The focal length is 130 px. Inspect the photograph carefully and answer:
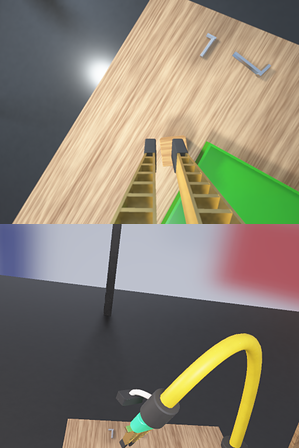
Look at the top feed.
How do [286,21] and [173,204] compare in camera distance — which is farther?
[286,21]

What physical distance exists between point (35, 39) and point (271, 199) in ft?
5.47

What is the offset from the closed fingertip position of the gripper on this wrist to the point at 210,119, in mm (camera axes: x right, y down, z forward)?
(96, -19, 116)

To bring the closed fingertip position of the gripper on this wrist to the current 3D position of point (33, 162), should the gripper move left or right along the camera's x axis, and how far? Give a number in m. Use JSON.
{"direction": "left", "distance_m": 0.902}

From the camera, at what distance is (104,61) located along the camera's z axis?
1.02m

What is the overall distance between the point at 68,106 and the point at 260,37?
3.757 ft

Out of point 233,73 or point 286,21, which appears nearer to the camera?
point 233,73

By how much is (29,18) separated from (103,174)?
1.63m

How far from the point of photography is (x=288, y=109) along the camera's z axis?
8.69 inches

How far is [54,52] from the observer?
3.599 ft

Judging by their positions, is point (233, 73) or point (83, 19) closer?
point (233, 73)

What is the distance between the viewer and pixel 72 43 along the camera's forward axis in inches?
42.51

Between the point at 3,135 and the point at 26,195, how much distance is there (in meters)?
0.52

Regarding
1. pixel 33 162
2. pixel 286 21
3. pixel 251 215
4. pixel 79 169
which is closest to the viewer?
pixel 251 215

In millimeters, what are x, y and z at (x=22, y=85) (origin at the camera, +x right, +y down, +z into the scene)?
(-1062, -220, 1111)

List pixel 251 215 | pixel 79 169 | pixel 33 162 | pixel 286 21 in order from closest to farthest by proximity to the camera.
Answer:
pixel 251 215
pixel 79 169
pixel 286 21
pixel 33 162

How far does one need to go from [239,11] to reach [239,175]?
3.777ft

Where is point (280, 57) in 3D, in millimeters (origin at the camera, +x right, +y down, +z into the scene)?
(227, -94, 230)

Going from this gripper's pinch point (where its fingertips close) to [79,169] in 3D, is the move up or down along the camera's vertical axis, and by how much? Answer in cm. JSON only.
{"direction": "down", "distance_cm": 8.2}

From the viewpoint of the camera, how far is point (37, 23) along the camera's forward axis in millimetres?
1153

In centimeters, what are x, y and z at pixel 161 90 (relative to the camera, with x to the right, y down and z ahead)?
(2.3, -4.1, 25.5)

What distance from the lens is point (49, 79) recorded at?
1.08 meters

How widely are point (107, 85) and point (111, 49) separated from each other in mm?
887

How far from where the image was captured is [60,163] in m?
0.27

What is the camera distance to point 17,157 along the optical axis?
1.05 metres

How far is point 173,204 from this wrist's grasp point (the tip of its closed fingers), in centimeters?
15.8

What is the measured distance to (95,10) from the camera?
3.539 feet
